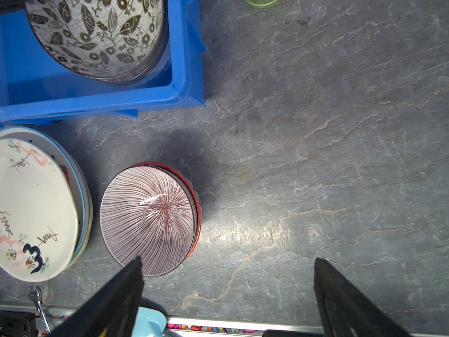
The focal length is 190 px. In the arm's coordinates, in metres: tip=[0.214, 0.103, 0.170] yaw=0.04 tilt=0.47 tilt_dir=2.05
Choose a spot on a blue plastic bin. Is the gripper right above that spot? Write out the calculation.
Blue plastic bin: pixel (11, 85)
Going straight down, the gripper lands at: (251, 195)
Offset right in the image ≈ -0.388 m
Offset up in the image ≈ 0.155 m
Image right, in the arm's axes = (cos(yaw), sin(yaw)) = (cos(0.04), sin(0.04)) = (0.999, 0.040)
Image up, in the arm's axes = (-sin(yaw), cos(yaw)) = (-0.040, 0.999)
Move = offset right * image right + offset up * image up = -0.388 * (0.999, 0.040) + 0.155 * (-0.040, 0.999) = (-0.394, 0.139) m
Target = tip + move = (0.214, 0.103) + (-0.394, 0.139) = (-0.180, 0.242) m
Length of the move = sqrt((-0.394)^2 + 0.139^2) = 0.418 m
Lined up (within 0.02 m)? 0.418 >= 0.02, so no
